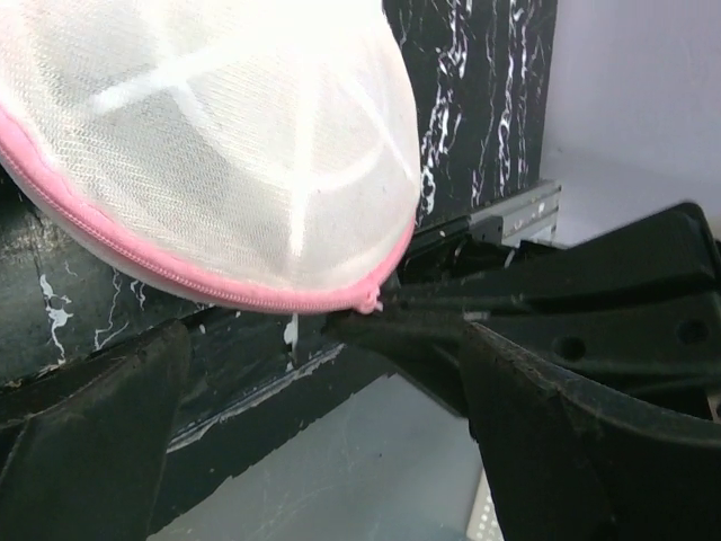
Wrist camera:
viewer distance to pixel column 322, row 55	0.151 metres.
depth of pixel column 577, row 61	0.635 metres.
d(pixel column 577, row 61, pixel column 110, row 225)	0.676 metres.
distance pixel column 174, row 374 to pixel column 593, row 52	0.666 metres.
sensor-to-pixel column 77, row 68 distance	0.102 metres.
